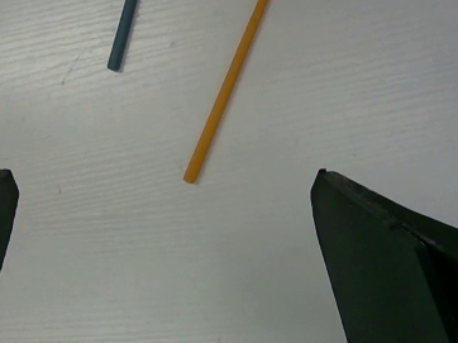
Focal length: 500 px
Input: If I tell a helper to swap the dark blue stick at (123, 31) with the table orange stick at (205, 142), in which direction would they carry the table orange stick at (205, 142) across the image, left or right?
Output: Left
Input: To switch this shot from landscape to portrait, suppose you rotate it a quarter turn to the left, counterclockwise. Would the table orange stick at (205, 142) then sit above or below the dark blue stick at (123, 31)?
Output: Above
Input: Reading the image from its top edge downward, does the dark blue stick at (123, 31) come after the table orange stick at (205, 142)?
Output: No
